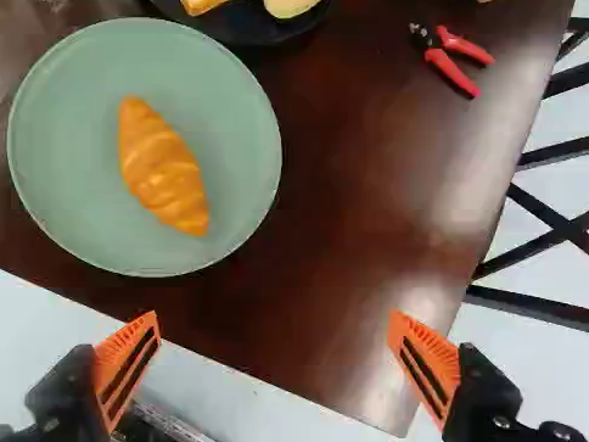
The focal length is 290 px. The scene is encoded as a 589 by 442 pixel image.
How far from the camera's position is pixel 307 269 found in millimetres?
331

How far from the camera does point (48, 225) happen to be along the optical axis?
0.251 m

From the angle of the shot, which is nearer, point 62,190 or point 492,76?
point 62,190

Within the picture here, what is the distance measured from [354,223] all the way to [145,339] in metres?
0.263

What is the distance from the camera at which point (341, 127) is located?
1.203ft

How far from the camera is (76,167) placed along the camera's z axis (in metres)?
0.273

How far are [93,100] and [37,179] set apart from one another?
93 mm

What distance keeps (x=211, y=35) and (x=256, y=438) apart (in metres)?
1.154

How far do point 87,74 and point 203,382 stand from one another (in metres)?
0.940

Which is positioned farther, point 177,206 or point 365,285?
point 365,285

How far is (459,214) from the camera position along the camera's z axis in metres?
0.392

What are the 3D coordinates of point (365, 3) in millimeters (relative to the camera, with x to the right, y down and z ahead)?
(85, -265, 398)

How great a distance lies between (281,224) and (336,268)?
0.082m

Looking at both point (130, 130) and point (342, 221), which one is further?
point (342, 221)

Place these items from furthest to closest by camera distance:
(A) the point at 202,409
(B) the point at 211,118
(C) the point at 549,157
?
(A) the point at 202,409 > (C) the point at 549,157 > (B) the point at 211,118

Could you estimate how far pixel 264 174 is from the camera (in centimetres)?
31.7

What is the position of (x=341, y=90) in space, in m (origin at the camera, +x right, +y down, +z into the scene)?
(0.054, -0.153, 0.373)

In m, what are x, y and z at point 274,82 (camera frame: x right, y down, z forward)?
(-0.024, -0.156, 0.353)

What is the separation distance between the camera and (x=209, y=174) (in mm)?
310

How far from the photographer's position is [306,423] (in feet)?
3.241

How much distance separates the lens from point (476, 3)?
441 mm

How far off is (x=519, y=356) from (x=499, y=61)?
4.413ft

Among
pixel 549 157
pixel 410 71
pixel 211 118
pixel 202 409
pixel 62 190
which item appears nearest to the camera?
pixel 62 190
